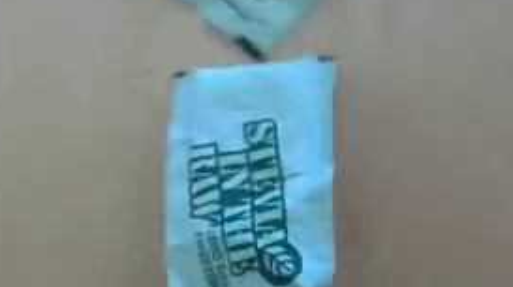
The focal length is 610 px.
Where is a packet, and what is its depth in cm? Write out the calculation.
Pixel: (247, 203)
Opposite edges: (164, 212), (333, 214)
Apparent size = √((333 − 164)² + (214 − 212)²) = 169 px
Real size ≈ 3.3 cm
Distance = focal length × real size / apparent size = 610 × 3.3 / 169 = 11.9 cm
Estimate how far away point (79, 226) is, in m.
0.132
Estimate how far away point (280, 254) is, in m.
0.112
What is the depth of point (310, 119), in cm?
11.5
